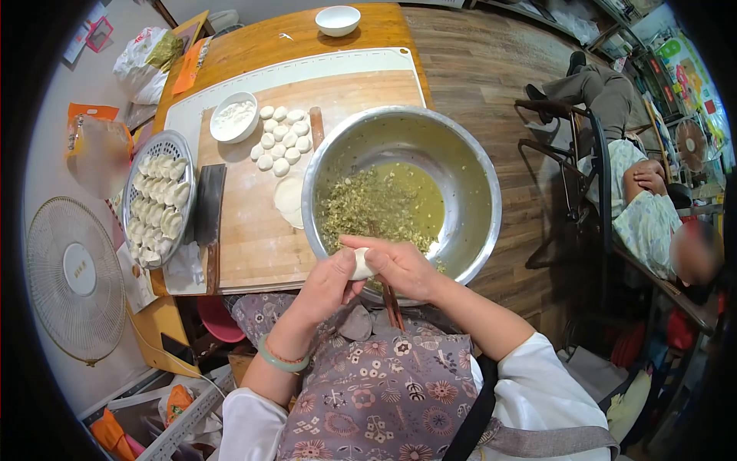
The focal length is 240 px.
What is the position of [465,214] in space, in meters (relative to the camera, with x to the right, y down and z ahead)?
(0.170, -0.023, 0.466)

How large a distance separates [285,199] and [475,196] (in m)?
0.393

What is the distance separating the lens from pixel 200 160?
0.459 m

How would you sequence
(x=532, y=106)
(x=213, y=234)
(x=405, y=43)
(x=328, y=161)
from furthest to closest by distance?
(x=532, y=106)
(x=405, y=43)
(x=213, y=234)
(x=328, y=161)

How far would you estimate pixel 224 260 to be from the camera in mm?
465

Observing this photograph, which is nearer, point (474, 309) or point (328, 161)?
point (474, 309)

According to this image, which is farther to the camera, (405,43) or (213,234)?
(405,43)

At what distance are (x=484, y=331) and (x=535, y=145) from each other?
1159 millimetres

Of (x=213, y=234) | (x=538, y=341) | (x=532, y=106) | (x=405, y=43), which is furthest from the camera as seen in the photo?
(x=532, y=106)

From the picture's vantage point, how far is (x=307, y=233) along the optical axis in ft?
1.194

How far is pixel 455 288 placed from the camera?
0.287 metres

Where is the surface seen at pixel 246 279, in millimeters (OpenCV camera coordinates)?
(-302, 119, 452)

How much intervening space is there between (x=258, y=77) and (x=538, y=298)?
1.611 meters

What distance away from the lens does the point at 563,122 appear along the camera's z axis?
4.592ft

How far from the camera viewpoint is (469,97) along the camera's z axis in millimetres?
1148

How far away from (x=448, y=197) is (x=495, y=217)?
5.01 inches

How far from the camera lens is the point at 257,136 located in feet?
1.533

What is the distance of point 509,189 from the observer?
1.130 m

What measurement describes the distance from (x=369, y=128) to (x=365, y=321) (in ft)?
1.073

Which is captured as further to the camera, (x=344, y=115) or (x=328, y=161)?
(x=344, y=115)

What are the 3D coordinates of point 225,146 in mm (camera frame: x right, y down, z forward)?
(-388, -196, 465)

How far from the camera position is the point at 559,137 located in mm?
1385

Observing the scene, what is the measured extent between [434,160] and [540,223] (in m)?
1.046
